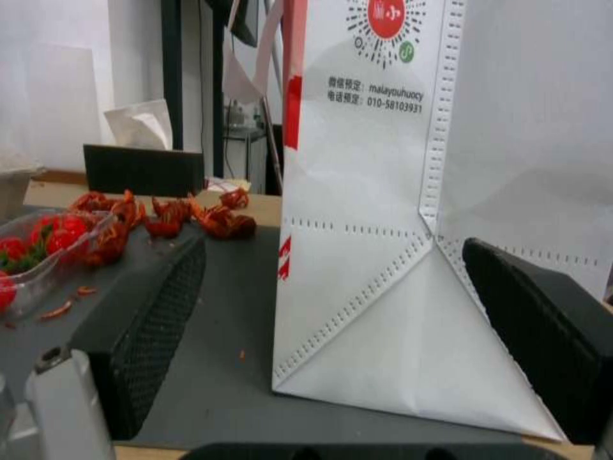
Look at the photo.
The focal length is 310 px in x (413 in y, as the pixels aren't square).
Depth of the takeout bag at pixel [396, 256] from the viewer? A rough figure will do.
Maybe 19cm.
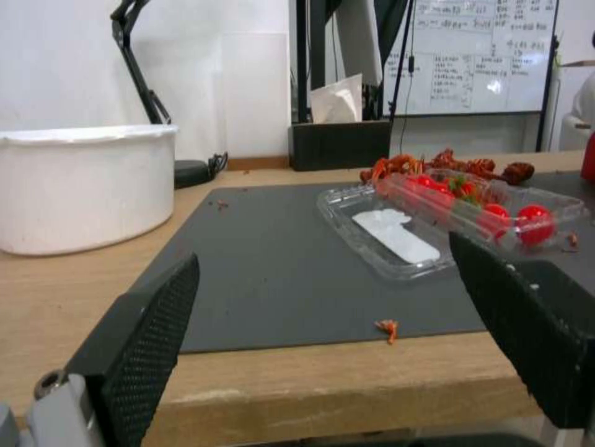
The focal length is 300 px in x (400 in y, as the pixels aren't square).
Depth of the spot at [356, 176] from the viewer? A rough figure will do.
Maybe 61cm.
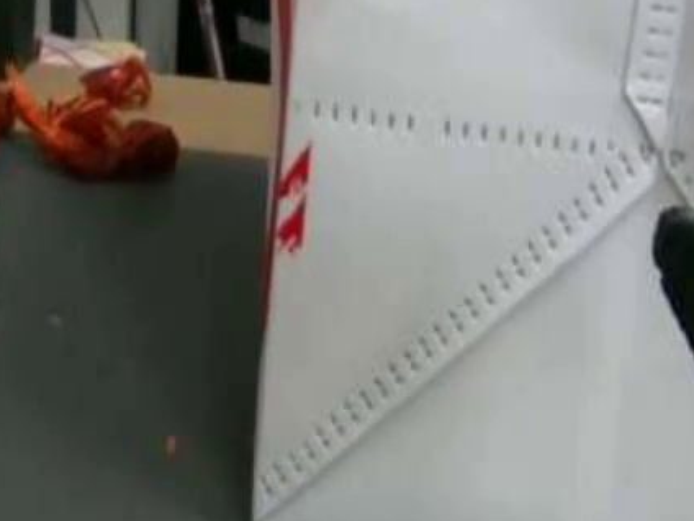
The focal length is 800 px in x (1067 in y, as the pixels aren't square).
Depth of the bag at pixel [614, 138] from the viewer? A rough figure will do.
Maybe 20cm.
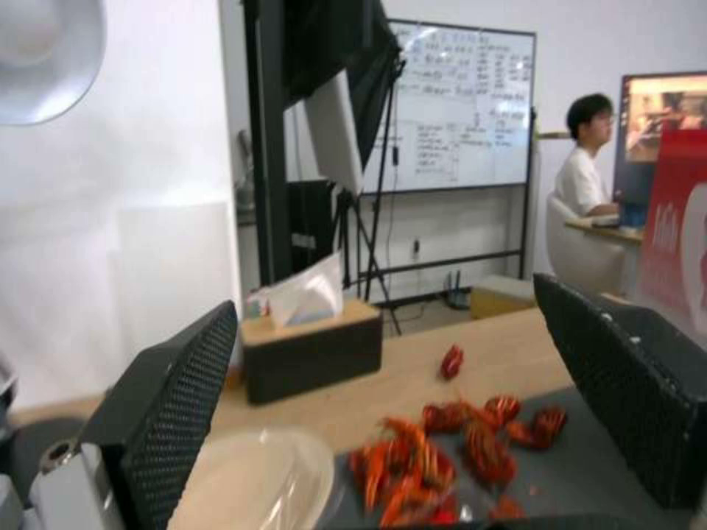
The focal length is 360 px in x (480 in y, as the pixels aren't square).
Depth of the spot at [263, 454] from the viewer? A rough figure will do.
Maybe 36cm.
